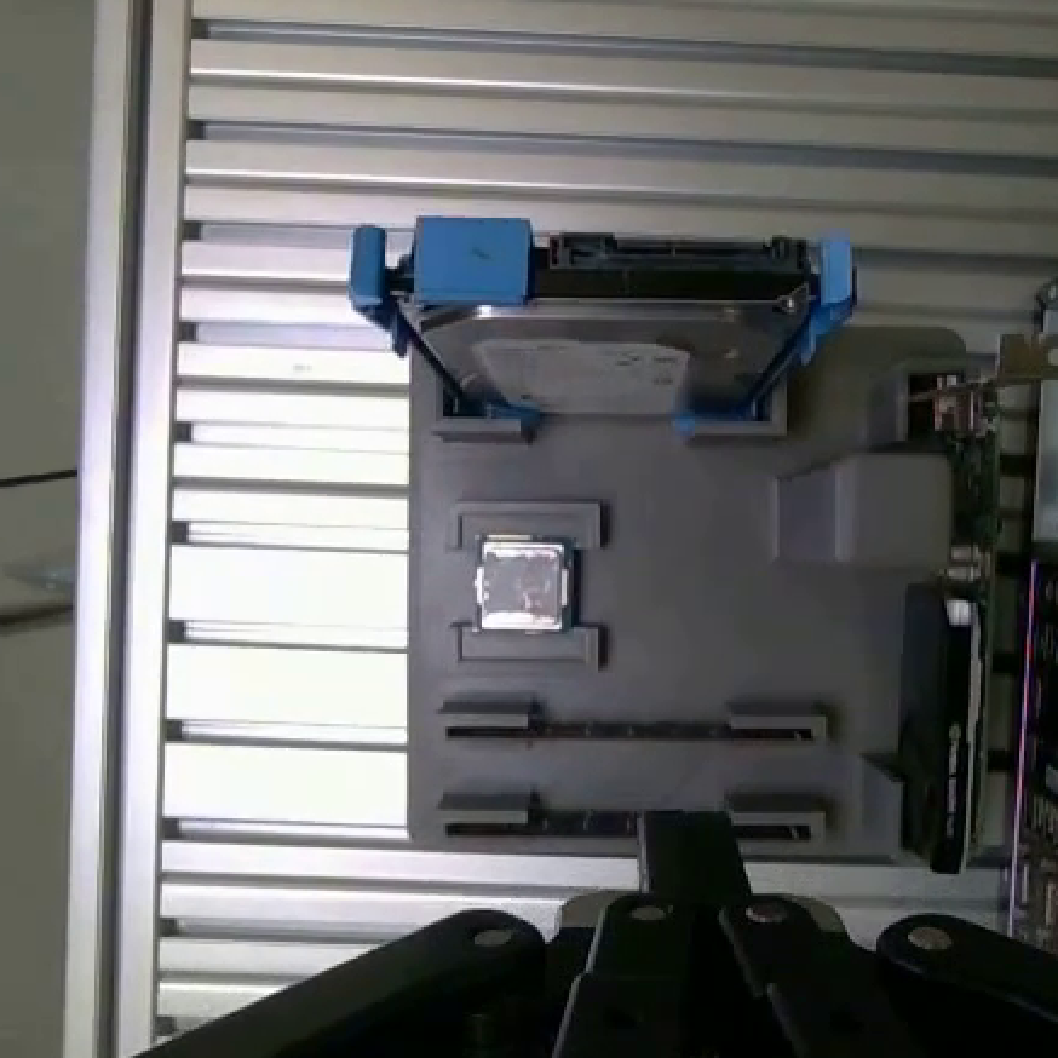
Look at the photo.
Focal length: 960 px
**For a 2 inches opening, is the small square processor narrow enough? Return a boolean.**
true

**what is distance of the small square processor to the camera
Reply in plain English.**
Along the camera's viewing axis, the small square processor is 14.1 inches out.

